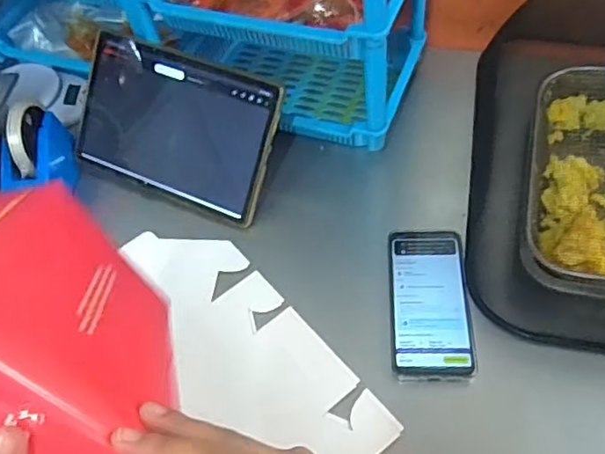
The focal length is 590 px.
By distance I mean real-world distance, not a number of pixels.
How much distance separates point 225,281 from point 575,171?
1.327 ft

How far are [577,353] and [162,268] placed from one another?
438mm

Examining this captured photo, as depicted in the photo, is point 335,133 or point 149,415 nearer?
point 149,415

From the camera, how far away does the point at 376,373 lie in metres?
0.569

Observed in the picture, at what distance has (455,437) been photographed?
1.740ft

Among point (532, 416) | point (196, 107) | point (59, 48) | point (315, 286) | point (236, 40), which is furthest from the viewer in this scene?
point (59, 48)

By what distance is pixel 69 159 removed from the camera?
0.766 metres

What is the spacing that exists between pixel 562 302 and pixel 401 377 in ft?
0.628

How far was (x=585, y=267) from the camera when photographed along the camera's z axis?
1.826 feet

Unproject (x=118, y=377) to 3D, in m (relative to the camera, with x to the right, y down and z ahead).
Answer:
(-0.098, 0.080, 0.318)

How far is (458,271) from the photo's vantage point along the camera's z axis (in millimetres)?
620

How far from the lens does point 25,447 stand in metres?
0.240

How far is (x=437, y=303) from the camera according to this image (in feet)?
1.971

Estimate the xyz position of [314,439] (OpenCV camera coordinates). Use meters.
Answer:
(0.011, 0.192, 0.535)

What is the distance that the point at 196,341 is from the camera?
599 mm

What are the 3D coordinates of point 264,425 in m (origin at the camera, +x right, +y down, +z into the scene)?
(-0.035, 0.183, 0.546)

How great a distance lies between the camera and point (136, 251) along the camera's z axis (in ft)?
2.185

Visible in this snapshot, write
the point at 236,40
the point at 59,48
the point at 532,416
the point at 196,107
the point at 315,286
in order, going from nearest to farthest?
the point at 532,416 → the point at 315,286 → the point at 196,107 → the point at 236,40 → the point at 59,48

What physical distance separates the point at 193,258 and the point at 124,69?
25.5cm

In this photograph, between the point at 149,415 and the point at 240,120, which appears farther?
the point at 240,120

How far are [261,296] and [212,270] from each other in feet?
0.214

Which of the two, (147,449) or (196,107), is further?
(196,107)
